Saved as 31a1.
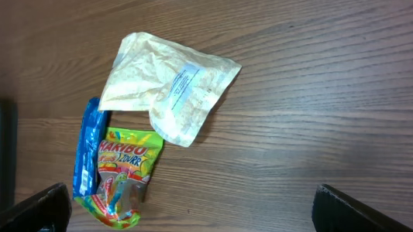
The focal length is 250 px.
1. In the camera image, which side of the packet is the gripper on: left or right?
Right
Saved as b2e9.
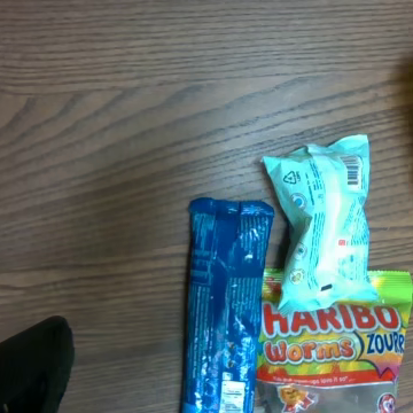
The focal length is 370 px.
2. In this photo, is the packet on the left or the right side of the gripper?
Right
